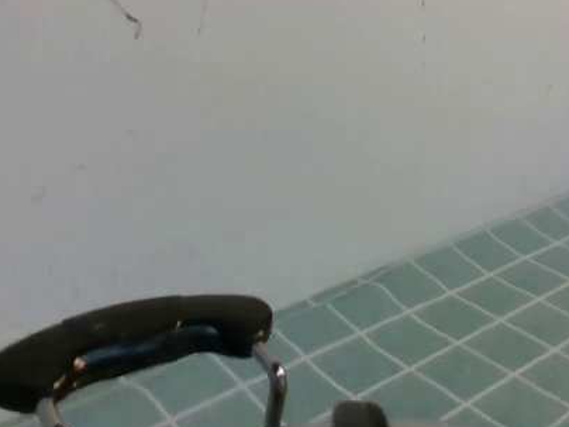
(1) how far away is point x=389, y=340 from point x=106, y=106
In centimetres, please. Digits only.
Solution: 27.1
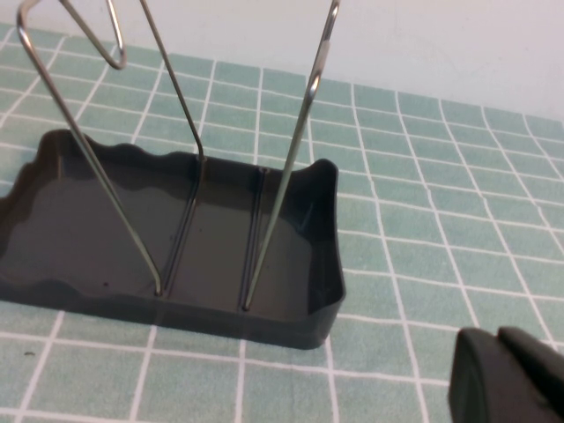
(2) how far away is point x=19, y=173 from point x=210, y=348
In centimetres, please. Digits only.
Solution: 17.7
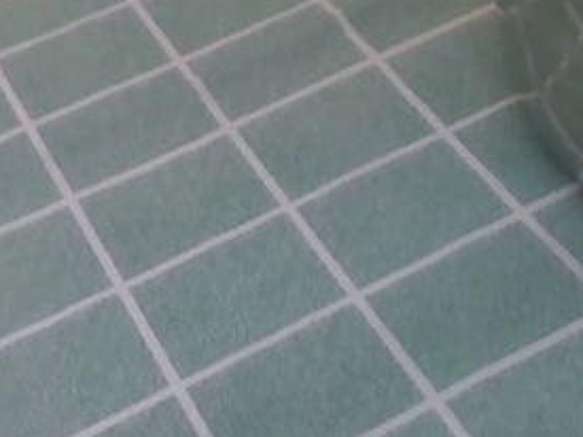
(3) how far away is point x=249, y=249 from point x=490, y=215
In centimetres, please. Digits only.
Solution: 6.7
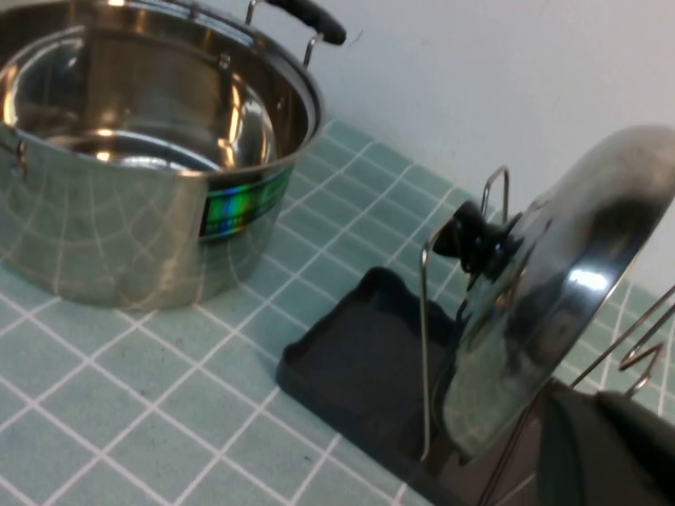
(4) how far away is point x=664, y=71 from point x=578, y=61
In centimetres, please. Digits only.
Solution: 7.0
